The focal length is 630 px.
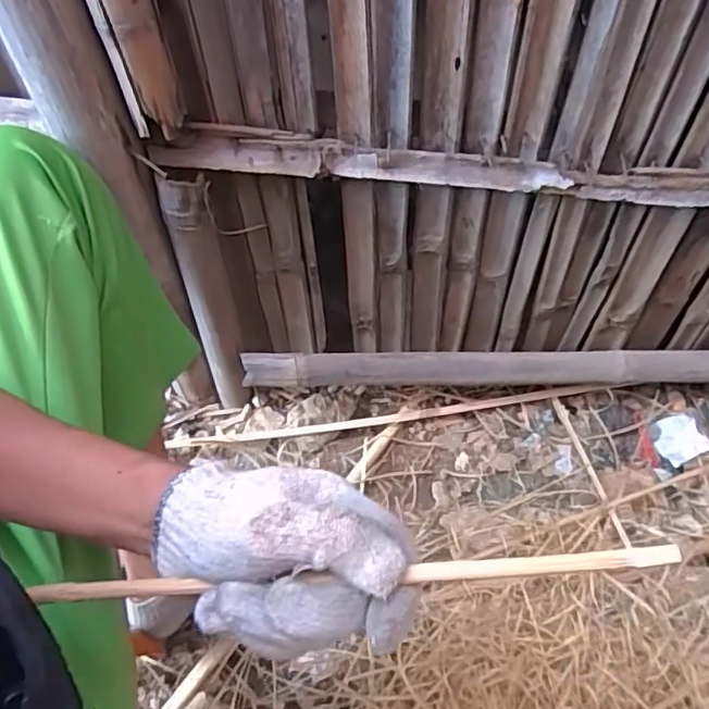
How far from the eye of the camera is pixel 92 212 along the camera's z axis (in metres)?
0.54

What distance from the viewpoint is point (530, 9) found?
517 mm

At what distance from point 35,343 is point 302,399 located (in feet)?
1.53

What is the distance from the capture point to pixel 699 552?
764mm

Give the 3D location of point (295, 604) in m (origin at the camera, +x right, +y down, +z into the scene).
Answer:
(-0.028, 0.118, 0.298)

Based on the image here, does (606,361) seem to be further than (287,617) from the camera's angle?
Yes

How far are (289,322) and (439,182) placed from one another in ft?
0.95

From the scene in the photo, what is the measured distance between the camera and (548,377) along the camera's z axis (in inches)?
32.74

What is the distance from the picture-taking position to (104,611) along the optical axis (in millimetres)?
465

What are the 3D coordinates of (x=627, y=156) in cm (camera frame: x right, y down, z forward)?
(26.5, -19.3, 61.3)

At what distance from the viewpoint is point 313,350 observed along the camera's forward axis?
2.782ft

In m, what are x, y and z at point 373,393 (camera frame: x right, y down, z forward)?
(0.028, 0.058, 0.942)

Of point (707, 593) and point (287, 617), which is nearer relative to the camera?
point (287, 617)

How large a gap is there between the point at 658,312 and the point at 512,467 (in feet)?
0.91

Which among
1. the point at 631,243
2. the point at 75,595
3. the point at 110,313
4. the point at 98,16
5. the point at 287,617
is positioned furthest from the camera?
the point at 631,243

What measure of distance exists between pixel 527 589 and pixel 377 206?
47.5 cm

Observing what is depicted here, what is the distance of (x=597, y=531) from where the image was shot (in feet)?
2.55

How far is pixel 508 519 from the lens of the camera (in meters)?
0.79

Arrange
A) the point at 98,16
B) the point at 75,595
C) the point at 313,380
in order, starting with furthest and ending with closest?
1. the point at 313,380
2. the point at 98,16
3. the point at 75,595

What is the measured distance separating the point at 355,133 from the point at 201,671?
2.006ft

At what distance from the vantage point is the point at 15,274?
487 millimetres

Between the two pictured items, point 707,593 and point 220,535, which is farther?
point 707,593

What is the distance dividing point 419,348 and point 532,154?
31.2cm
